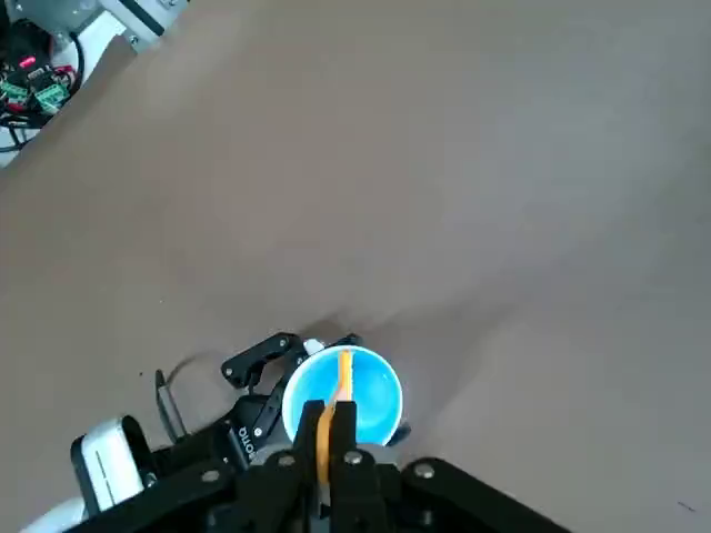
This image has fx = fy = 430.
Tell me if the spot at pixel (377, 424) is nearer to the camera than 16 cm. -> no
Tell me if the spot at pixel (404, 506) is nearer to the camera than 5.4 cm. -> no
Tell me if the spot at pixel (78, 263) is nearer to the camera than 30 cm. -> no
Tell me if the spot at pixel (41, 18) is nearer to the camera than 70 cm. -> yes
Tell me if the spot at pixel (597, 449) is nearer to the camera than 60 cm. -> yes
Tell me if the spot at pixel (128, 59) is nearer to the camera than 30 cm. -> no
